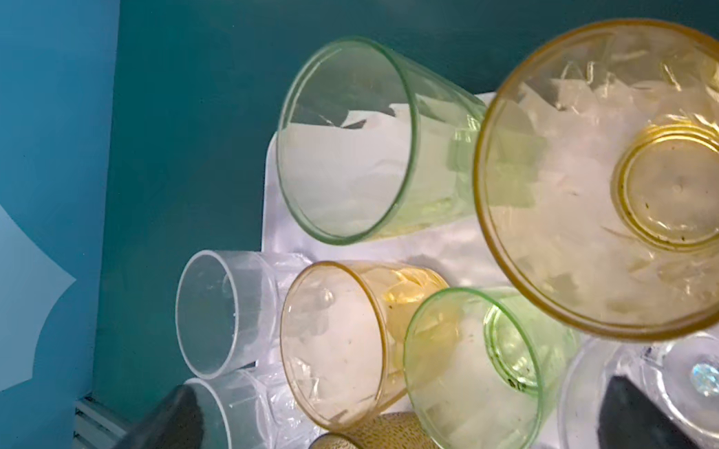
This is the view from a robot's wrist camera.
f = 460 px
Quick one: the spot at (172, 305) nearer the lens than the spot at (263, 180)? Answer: No.
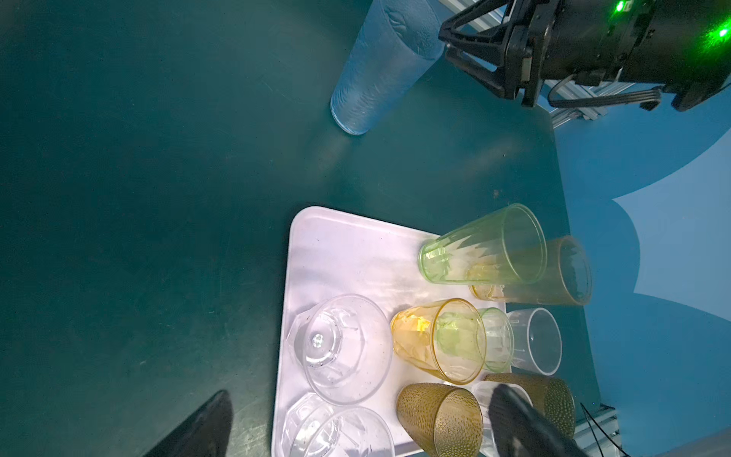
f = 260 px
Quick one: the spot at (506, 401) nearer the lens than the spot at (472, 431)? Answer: Yes.
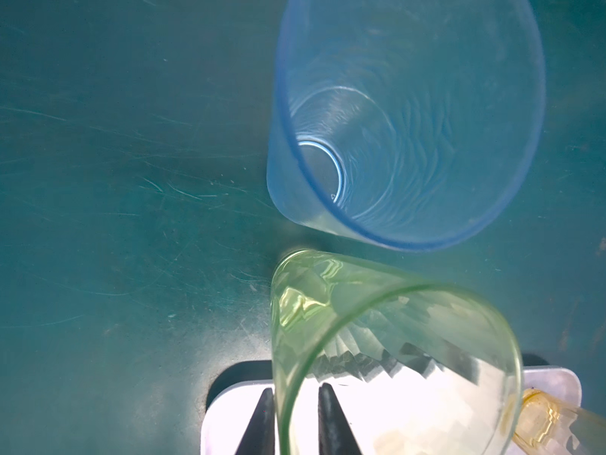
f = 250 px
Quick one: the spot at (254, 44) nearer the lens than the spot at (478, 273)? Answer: Yes.
